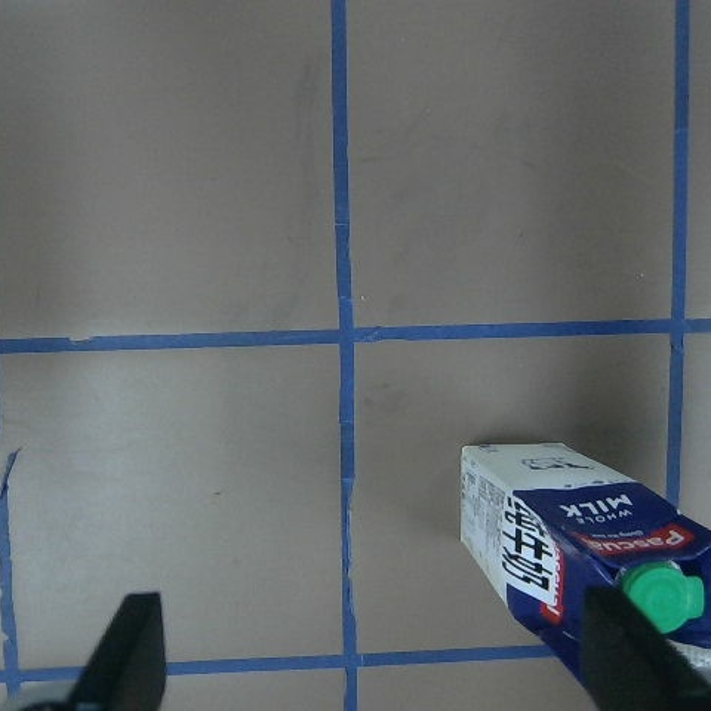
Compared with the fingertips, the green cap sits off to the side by 0.14 m to the right.
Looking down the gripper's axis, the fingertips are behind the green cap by 0.14 m.
